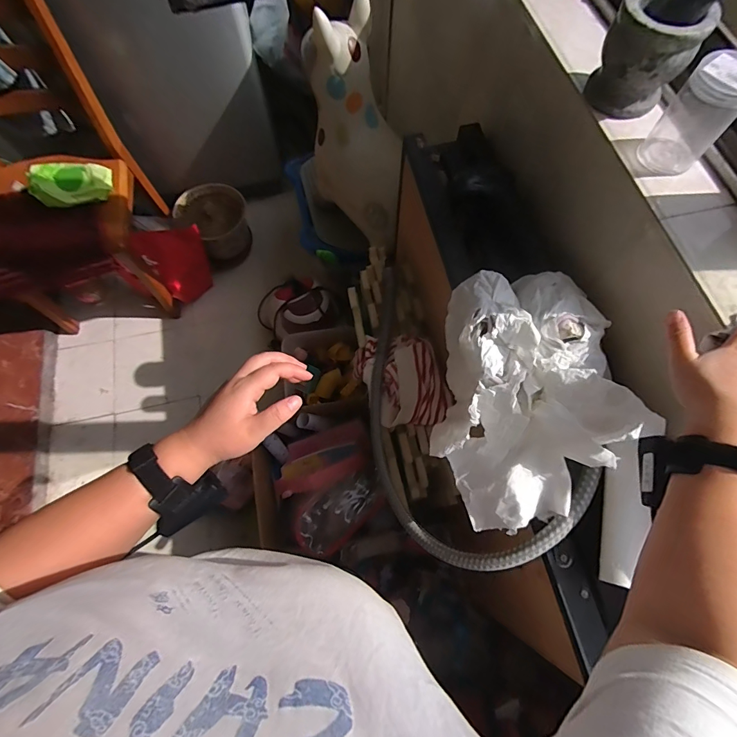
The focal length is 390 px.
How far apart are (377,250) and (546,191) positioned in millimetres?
458

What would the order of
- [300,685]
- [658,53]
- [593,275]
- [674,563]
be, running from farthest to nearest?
[593,275] → [658,53] → [674,563] → [300,685]

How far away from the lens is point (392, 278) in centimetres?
90.7

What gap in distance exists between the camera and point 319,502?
3.065 ft

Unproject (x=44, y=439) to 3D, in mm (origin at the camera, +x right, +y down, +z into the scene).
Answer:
(-1116, 245, 1336)

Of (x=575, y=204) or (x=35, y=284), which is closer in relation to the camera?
(x=575, y=204)

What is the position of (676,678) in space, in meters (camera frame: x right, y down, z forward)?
(0.179, 0.180, 0.225)

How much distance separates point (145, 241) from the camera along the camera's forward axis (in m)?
1.361

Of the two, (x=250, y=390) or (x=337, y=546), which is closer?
(x=250, y=390)

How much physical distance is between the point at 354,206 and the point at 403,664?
43.85 inches

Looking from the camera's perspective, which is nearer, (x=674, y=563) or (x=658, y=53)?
(x=674, y=563)

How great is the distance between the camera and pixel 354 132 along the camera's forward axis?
1.002 metres

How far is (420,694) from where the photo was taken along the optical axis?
212 millimetres

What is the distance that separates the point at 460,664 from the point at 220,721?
1061 mm

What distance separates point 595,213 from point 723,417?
0.352 metres

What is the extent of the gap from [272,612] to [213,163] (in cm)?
164.7

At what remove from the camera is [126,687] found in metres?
0.187

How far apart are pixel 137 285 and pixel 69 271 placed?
31.9 centimetres

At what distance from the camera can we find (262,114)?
56.57 inches

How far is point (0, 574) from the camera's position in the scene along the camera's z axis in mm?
283

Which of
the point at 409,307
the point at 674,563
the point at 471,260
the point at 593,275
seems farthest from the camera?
the point at 409,307

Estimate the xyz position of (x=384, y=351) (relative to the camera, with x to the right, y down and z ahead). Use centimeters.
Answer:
(3.5, -3.7, 83.5)

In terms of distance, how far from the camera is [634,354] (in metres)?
0.512
